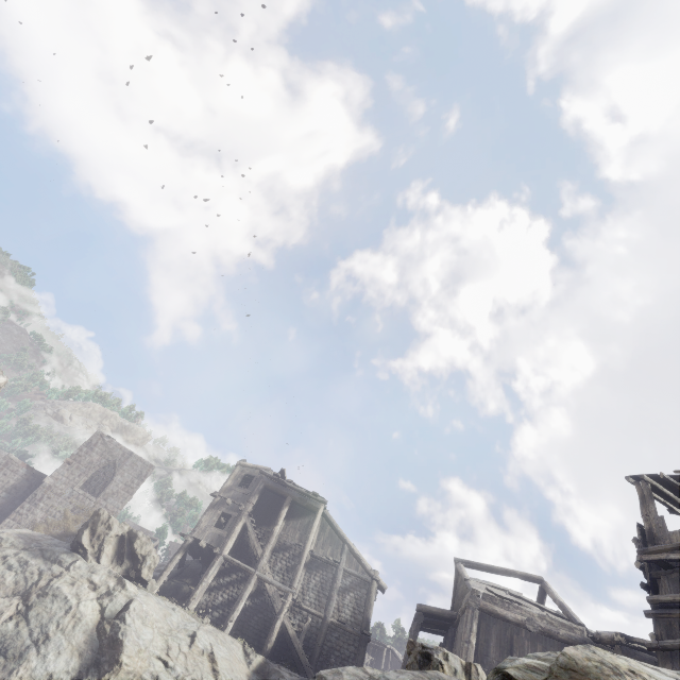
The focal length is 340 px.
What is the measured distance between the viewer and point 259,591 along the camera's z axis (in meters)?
21.4

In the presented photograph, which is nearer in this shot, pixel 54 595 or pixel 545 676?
pixel 545 676

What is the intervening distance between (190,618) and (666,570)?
19.3 metres

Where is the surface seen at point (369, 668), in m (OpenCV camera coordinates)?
(0.54, 6.11, 6.31)

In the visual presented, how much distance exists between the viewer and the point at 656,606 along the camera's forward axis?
10492 millimetres

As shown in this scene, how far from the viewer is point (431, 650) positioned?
6.54m

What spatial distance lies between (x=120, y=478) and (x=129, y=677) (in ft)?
67.0

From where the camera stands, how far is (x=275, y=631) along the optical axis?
60.5 ft

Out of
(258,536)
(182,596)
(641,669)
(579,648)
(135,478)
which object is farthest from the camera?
(135,478)

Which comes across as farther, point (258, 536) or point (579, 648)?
point (258, 536)

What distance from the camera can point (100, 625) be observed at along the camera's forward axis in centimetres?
1325

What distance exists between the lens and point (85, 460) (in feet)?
94.0

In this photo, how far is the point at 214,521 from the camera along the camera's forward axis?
71.7ft

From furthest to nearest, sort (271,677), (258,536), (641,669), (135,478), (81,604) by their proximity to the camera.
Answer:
(135,478), (258,536), (271,677), (81,604), (641,669)

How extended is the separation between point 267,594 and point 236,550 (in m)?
3.31

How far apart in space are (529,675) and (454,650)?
844 inches

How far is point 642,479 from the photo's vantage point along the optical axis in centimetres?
1281

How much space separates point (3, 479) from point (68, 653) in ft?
70.5

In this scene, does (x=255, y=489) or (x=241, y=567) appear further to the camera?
(x=255, y=489)

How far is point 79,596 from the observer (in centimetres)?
1406

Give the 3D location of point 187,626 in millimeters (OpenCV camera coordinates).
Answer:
(-6905, 12968, 15398)

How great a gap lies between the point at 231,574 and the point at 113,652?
9.98 meters

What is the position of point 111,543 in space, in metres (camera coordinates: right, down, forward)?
(-11.11, 9.87, 16.50)
